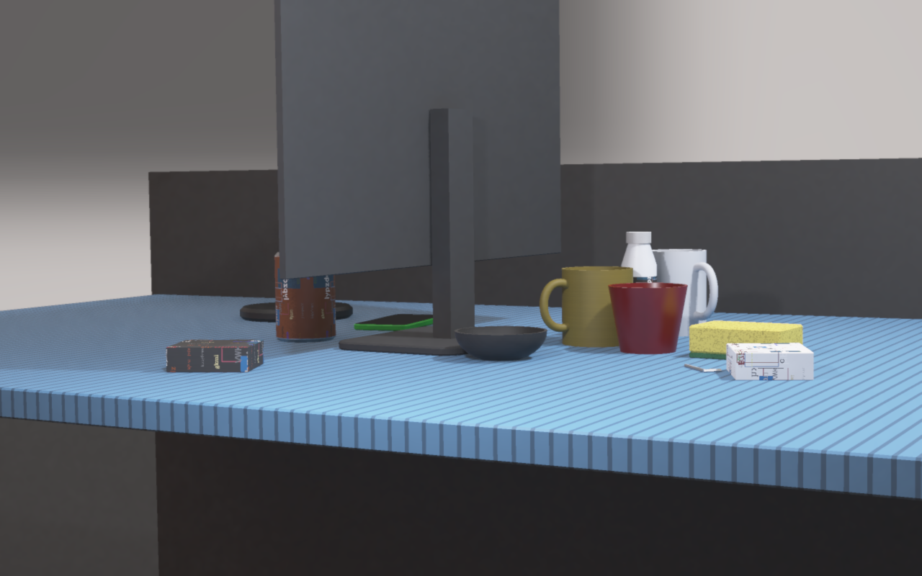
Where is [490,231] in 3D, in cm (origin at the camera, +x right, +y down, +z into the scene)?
(3.7, -7.1, 188.7)

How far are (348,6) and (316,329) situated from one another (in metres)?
0.42

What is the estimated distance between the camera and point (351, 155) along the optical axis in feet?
5.33

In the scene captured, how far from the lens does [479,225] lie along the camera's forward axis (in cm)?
186.4

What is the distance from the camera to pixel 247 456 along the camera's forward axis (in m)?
2.62

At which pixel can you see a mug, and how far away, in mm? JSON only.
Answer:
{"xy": [585, 304], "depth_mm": 1745}

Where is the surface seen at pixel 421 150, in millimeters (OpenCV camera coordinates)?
(-47, -160, 1745)

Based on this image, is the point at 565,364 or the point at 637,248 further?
the point at 637,248

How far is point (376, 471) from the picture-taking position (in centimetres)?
249.4

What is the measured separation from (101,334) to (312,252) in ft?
1.70

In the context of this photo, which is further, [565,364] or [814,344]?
[814,344]

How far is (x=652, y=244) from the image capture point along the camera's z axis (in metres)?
2.23

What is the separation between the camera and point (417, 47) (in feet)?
5.69

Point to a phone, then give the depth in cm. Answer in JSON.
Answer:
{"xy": [395, 322], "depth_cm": 199.5}

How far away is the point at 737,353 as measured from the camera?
1438 mm

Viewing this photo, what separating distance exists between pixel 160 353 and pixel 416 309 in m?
0.64

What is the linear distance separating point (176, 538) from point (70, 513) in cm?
129.0

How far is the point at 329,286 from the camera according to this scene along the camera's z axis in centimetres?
184.6

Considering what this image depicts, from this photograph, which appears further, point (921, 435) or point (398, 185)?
point (398, 185)
